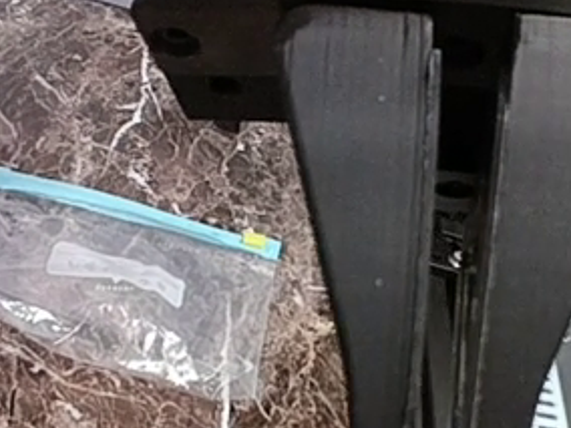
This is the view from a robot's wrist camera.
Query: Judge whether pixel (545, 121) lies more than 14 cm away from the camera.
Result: no
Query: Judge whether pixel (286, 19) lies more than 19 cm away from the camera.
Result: no
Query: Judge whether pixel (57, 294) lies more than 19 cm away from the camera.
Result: yes
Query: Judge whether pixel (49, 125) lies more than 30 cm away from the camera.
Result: yes
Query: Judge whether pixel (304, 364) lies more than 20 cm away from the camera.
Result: yes
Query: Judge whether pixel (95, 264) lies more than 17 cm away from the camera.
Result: yes
